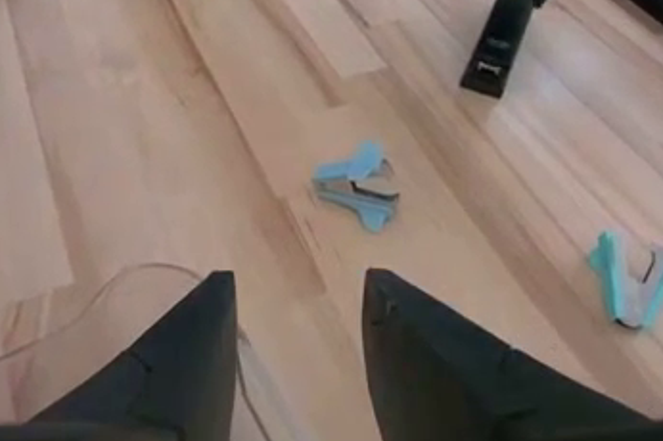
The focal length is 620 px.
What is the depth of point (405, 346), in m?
0.083
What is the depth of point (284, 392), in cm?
33.4
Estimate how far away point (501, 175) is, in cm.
42.9
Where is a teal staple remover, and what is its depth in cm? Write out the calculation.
Pixel: (353, 179)
Opposite edges: (343, 161), (379, 229)
Size in pixels = √((379 - 343)² + (229 - 161)²) = 77 px
True size ≈ 5.1 cm
Distance from the camera = focal length × true size / size in pixels = 620 × 5.1 / 77 = 41.1 cm
